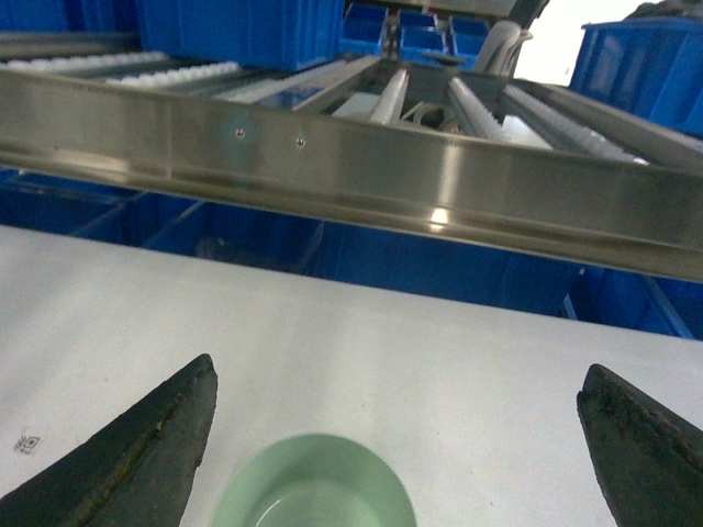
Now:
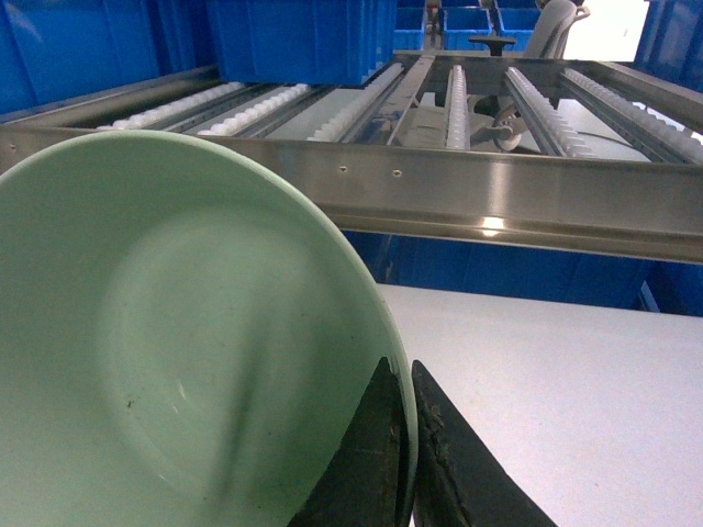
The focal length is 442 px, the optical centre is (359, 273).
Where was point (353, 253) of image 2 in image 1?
moved
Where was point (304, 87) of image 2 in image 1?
[234, 66]
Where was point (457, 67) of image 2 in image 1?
[402, 71]
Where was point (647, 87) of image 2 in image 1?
[582, 106]
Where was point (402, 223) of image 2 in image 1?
[306, 202]
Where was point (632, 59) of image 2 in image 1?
[567, 84]
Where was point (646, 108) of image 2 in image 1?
[581, 126]
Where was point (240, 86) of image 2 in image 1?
[162, 57]
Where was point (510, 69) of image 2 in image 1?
[453, 80]
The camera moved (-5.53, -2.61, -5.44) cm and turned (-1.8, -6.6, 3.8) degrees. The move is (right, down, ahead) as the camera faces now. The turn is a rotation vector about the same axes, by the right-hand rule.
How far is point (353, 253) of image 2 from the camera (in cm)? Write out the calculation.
In image 1: it moved, so can't triangulate
Depth ~ 8.2 cm
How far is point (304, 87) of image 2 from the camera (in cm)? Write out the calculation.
In image 1: (234, 66)
Lens distortion: small
Without the rotation = (234, 66) rotated by (1.8, 6.6, -3.8) degrees = (272, 62)
Disparity in x = 272 - 304 = -32 px
Pixels from centre = 272 - 359 = -87 px
Depth = (focal length * move right - pixels from centre * move ahead) / disparity = (442 * (-5.53) - (-87) * (-5.44)) / (-32) = (-2444.26 - 473.28) / (-32) = -2917.54 / (-32) = 91.2 cm
